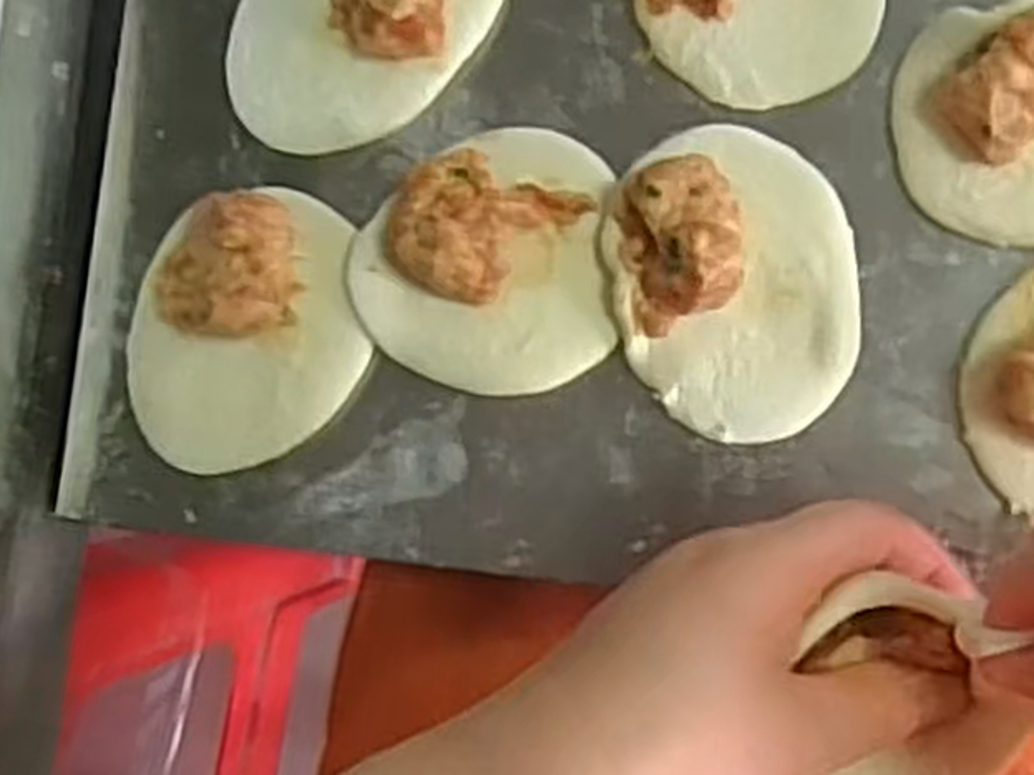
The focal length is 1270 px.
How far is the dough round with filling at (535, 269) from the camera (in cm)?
41.5
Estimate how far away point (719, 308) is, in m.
0.39
